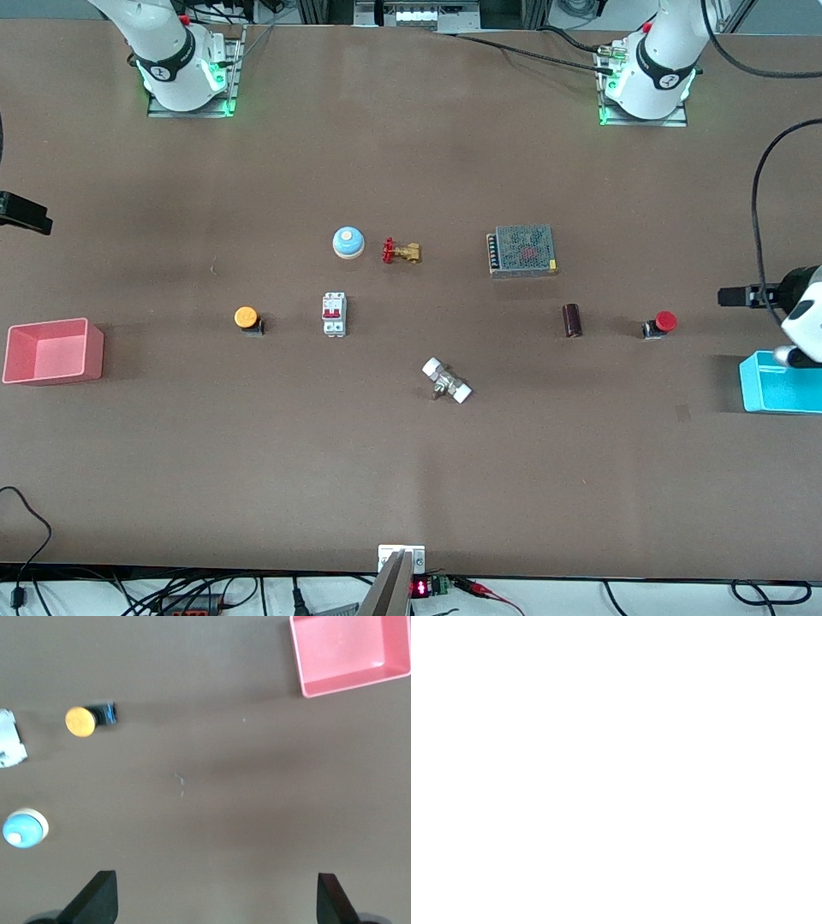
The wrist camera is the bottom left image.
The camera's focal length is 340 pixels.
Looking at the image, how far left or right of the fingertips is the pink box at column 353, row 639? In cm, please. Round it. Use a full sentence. Measured left/right from the fingertips, the pink box at column 353, row 639 sits 17 centimeters right.
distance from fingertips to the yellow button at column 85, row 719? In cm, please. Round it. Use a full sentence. Measured at the fingertips, my distance to the yellow button at column 85, row 719 is 36 centimeters.
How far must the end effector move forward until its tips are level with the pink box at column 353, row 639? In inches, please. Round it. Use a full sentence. Projected onto the approach axis, the distance from the fingertips to the pink box at column 353, row 639 comes to 14 inches.
